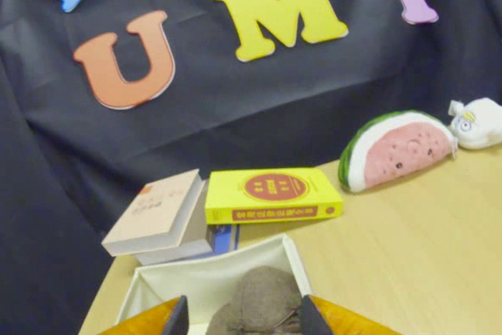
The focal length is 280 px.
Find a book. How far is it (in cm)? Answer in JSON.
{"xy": [256, 195], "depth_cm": 54.1}
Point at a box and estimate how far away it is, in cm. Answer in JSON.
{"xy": [204, 270], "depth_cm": 29.0}
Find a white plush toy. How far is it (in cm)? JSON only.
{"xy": [480, 117], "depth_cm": 50.9}
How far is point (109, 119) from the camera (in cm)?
79.0
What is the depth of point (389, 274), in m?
0.354
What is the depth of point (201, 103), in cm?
78.7
